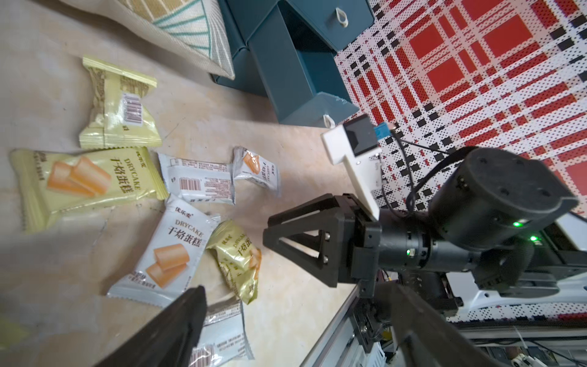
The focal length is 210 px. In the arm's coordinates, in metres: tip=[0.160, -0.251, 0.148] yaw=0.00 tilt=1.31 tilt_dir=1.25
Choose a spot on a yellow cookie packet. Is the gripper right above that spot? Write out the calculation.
Yellow cookie packet: at (121, 126)
Spot straight below the gripper: (165, 326)
Gap right in the picture ≈ -0.096 m
Gap up in the picture ≈ 0.124 m
Picture right, in the arm's axes = (cos(yaw), sin(yaw)) = (cos(0.00), sin(0.00)) = (1.000, 0.000)
Picture up, in the arm's axes = (-sin(yaw), cos(yaw)) = (0.000, 1.000)
Move = gap right × picture right + gap up × picture up = -0.096 × (1.000, 0.000) + 0.124 × (0.000, 1.000) = (-0.096, 0.124) m
New position = tip + move = (0.160, -0.251) + (-0.096, 0.124) = (0.064, -0.127) m
Distance to move = √((-0.096)² + 0.124²) = 0.157 m
Lined up (within 0.02 m)? 0.157 ≥ 0.02, so no
